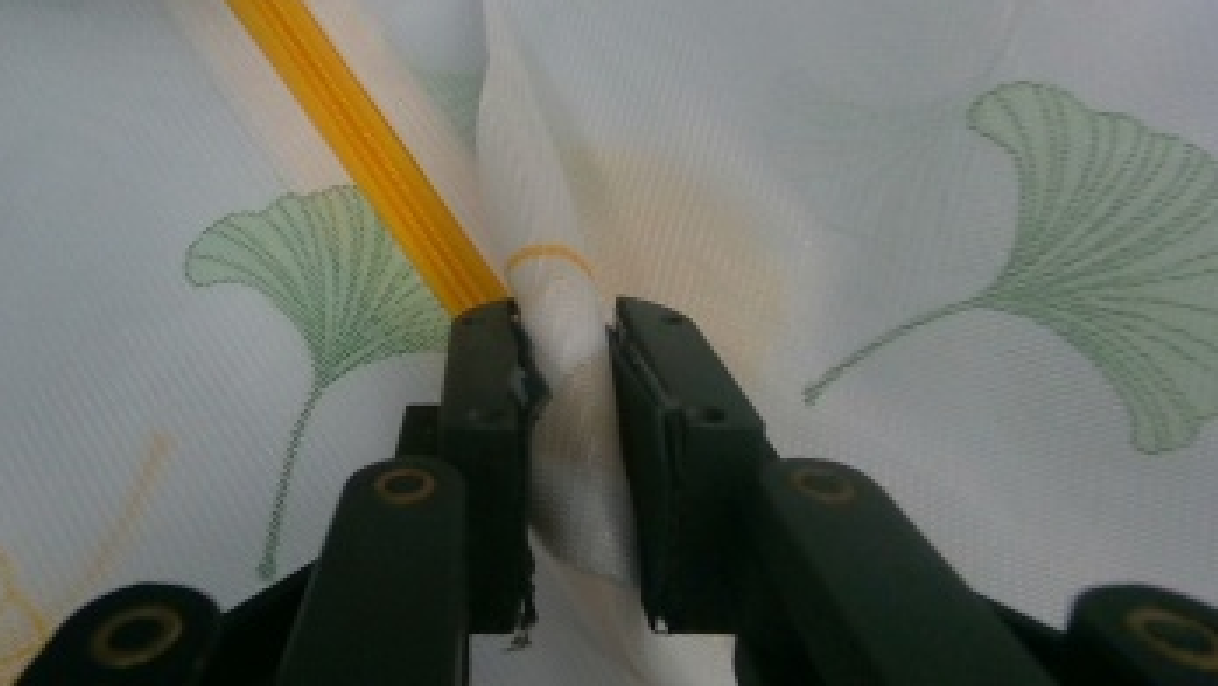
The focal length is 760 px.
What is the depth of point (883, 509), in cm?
6.5
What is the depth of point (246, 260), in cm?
12.1
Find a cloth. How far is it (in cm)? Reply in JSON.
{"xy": [568, 376], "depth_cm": 8.8}
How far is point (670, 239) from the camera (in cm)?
12.6
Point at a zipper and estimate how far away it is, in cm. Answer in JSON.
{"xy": [327, 96], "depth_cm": 13.2}
